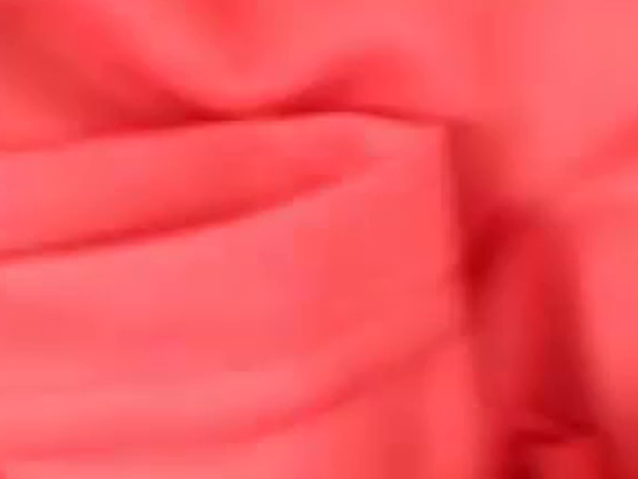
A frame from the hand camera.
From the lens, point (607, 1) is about 4.5 inches away.
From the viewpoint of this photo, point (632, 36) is 4.5 inches away.
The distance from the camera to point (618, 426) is 5.0 inches.
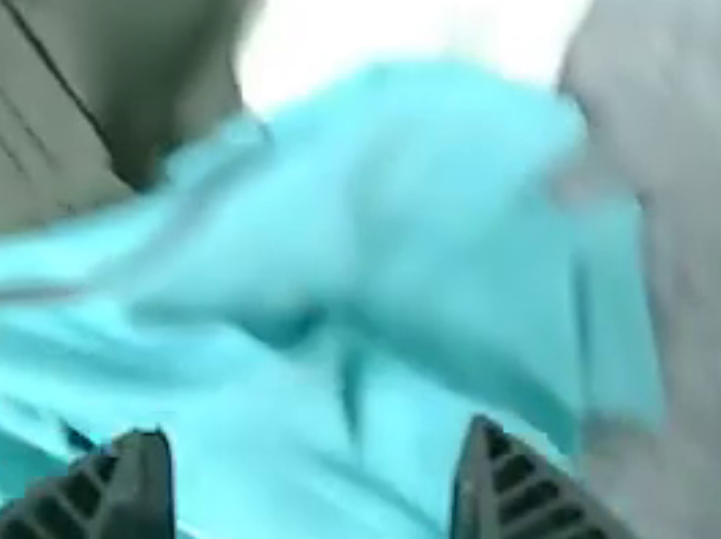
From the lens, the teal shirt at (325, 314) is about 11.2 inches away.
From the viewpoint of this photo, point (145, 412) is 8.9 inches away.
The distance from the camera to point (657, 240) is 12.7 inches.
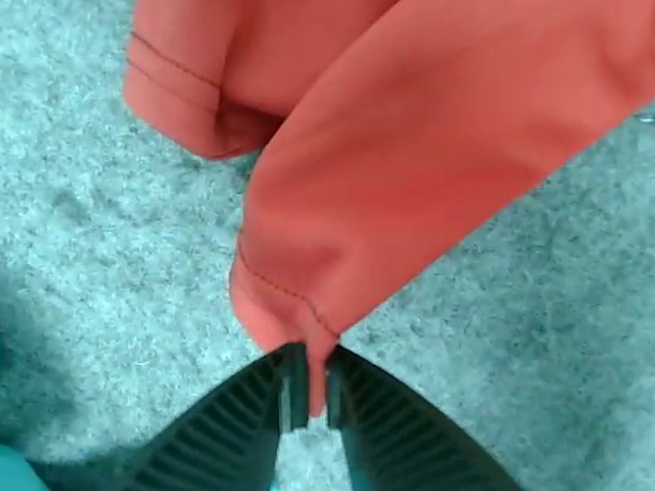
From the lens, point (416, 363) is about 8.0 inches away.
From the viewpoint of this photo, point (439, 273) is 7.6 inches away.
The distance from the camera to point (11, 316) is 8.2 inches.
